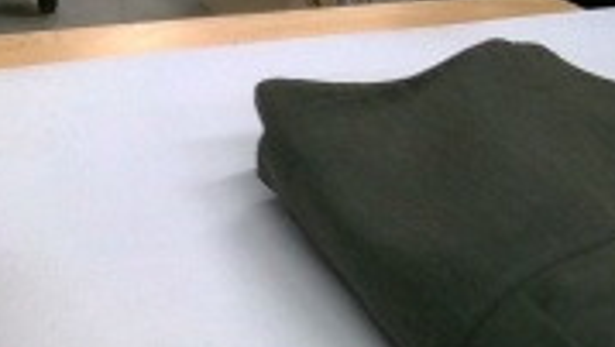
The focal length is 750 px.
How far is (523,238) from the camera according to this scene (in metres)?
0.248

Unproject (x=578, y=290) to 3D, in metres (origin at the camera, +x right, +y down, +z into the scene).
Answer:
(0.078, 0.034, 0.225)

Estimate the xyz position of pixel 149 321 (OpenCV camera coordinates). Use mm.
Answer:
(-57, 53, 262)

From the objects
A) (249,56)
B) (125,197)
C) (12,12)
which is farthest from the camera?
(12,12)

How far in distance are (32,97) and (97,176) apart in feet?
0.274

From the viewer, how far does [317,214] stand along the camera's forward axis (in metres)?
0.287

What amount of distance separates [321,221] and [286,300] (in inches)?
1.29

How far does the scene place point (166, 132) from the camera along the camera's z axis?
0.377 m

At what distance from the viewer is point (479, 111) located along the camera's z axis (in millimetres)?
312

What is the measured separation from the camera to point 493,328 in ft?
0.744

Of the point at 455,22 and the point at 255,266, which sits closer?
the point at 255,266

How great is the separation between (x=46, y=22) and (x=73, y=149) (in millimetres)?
1771

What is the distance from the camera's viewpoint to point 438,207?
0.881 feet

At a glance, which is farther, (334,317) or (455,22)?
(455,22)

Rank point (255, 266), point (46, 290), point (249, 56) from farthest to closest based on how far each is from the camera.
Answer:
point (249, 56) → point (255, 266) → point (46, 290)

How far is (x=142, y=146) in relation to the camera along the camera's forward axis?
0.363 metres

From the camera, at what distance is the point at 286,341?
266mm

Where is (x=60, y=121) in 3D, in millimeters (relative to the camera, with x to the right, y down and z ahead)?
(-126, -26, 370)

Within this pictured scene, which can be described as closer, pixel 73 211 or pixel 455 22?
pixel 73 211

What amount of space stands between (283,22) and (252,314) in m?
0.350

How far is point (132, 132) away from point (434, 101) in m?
0.150

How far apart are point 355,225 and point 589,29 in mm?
421

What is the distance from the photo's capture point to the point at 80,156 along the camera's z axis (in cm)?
34.6
